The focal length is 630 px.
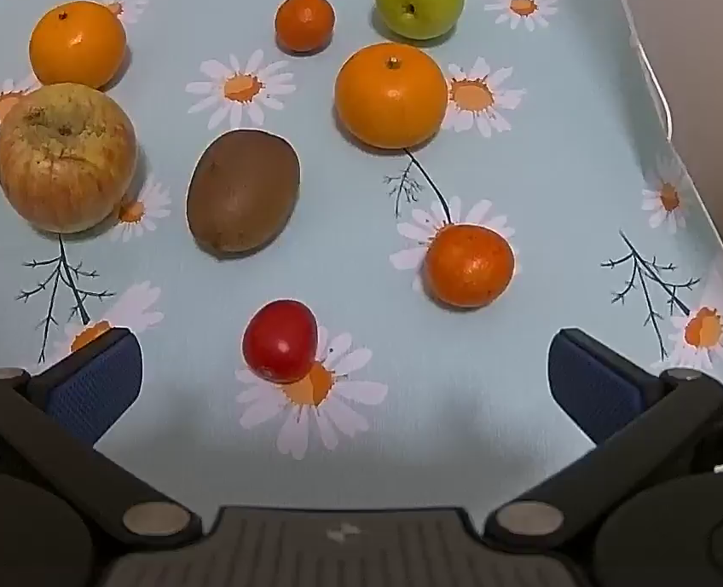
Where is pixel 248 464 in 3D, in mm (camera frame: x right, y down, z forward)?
(-45, 72, 253)

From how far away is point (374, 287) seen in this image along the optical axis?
0.294 meters

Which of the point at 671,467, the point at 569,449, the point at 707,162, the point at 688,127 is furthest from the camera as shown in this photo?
the point at 707,162

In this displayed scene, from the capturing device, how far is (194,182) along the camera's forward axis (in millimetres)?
285

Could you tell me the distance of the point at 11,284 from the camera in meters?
0.287

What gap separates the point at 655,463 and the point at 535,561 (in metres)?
0.024

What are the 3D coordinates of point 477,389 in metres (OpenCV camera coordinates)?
(0.050, 0.042, 0.271)

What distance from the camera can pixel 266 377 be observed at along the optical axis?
0.264 m

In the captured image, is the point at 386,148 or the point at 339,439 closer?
the point at 339,439

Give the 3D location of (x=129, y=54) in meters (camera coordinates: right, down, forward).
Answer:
(-0.149, -0.149, 0.367)

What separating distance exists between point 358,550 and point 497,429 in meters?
0.215

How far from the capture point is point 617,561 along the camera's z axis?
5.4 centimetres

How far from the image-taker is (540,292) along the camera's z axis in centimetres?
29.4

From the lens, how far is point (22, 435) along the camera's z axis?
0.240 feet

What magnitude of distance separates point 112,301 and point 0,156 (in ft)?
0.285

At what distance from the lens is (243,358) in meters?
0.276

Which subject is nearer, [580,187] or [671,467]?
[671,467]

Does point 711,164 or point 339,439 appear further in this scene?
point 711,164

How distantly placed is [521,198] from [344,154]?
0.096 metres

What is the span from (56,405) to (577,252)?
0.264 m

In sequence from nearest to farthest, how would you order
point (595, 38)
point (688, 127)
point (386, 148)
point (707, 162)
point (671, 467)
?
point (671, 467), point (386, 148), point (595, 38), point (688, 127), point (707, 162)

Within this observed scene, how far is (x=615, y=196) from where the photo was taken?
322mm

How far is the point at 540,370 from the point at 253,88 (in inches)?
8.82
